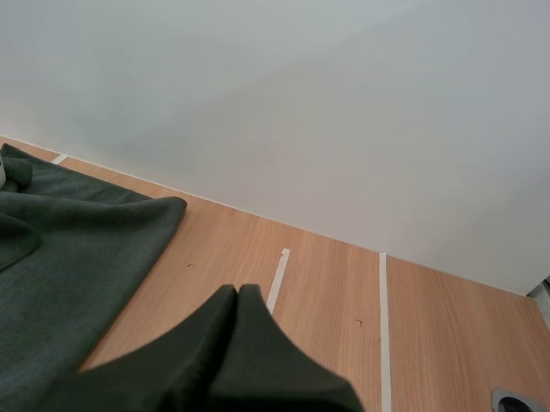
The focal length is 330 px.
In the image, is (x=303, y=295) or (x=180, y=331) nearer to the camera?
(x=180, y=331)

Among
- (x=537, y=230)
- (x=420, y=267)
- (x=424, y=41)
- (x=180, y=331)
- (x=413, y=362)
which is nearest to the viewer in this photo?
(x=180, y=331)

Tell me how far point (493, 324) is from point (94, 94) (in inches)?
28.32

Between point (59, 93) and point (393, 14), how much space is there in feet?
1.667

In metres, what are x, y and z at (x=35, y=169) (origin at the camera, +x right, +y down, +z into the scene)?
(-0.420, -0.068, 0.569)

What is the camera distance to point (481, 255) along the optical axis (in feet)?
1.765

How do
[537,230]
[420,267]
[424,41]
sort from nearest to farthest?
1. [424,41]
2. [537,230]
3. [420,267]

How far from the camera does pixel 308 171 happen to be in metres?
0.515

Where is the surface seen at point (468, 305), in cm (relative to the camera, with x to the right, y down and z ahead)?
(30.5, 15.6, 53.0)

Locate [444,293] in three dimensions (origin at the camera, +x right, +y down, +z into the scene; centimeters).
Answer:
(27.0, 13.9, 54.0)

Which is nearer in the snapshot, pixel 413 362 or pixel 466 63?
pixel 466 63

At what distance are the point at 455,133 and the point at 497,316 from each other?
12.22 inches

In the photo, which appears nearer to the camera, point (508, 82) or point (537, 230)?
point (508, 82)

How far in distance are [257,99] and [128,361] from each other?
1.438 feet

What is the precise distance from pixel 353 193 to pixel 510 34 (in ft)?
0.880

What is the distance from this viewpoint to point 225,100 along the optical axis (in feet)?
1.546

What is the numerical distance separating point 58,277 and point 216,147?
0.282 metres

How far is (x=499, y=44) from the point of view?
1.164 ft

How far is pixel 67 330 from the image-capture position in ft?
1.245

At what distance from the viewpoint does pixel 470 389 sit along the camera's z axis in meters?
0.424

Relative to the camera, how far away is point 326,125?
45.9cm

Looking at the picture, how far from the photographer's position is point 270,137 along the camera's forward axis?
0.492 m

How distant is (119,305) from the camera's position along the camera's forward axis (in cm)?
41.6
